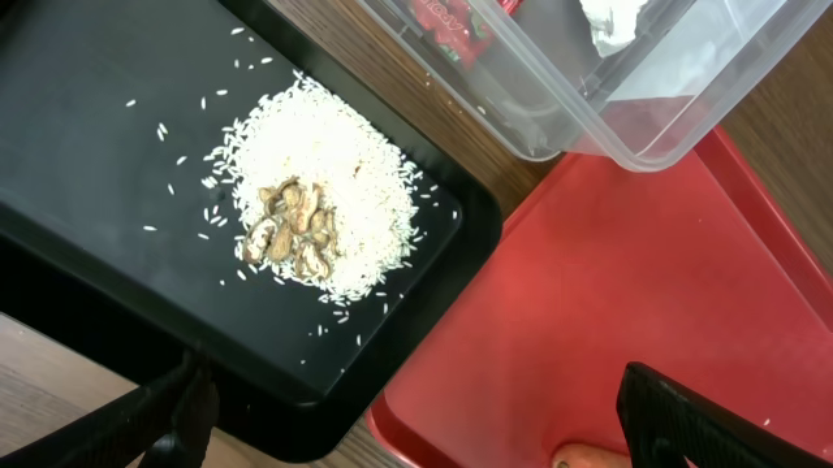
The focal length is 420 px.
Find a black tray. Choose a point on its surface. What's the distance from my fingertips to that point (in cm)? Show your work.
Where the fingertips would meet: pixel (413, 384), depth ≈ 9.5 cm
Black tray: pixel (96, 53), depth ≈ 21.1 cm
Forward = object depth − fingertip depth = 21.1 − 9.5 = 11.6 cm
Right of the fingertips ≈ -16.1 cm
Down from the fingertips ≈ -12.5 cm
Distance = √(forward² + right² + down²) = √(11.6² + (-16.1)² + (-12.5)²) = 23.5 cm
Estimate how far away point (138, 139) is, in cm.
22.1
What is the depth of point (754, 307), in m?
0.322
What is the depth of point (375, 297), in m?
0.261
